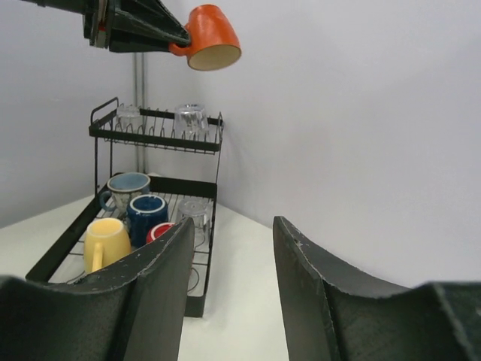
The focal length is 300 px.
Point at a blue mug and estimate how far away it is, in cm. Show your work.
Pixel: (147, 210)
Opposite edges: (127, 221), (167, 221)
Size in pixels = 167 - 127 = 40 px
Physical size ≈ 7.8 cm
Depth = focal length * physical size / size in pixels = 300 * 7.8 / 40 = 58.5 cm
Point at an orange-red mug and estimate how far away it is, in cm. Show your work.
Pixel: (214, 48)
Opposite edges: (190, 67), (227, 18)
Size in pixels = sqrt((227 - 190)^2 + (67 - 18)^2) = 61 px
Physical size ≈ 6.7 cm
Depth = focal length * physical size / size in pixels = 300 * 6.7 / 61 = 33.0 cm
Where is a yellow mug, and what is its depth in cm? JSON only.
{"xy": [107, 242], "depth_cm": 47.6}
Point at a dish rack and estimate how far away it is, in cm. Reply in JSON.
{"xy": [61, 265], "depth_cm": 55.0}
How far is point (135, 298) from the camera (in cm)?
6.3
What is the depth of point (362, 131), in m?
0.590
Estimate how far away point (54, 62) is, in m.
0.674
